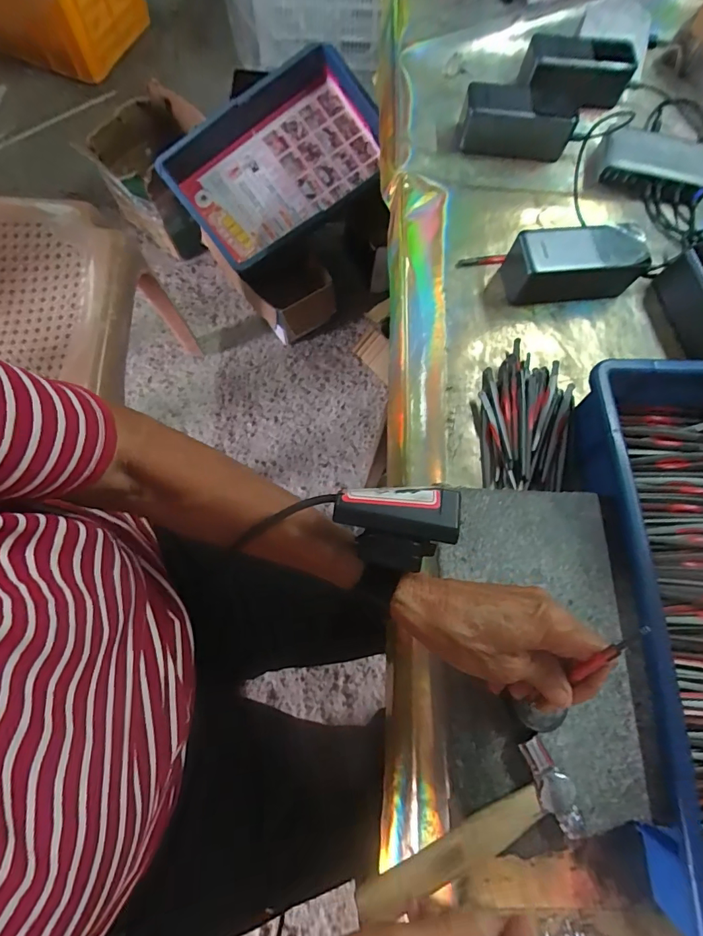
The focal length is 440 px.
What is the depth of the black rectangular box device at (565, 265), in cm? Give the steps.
Opposite edges: (499, 270), (651, 258)
Real size ~ 15.5 cm
Apparent size = sqrt((651 - 499)**2 + (270 - 258)**2) = 152 px
Distance = focal length * real size / apparent size = 440 * 15.5 / 152 = 44.9 cm
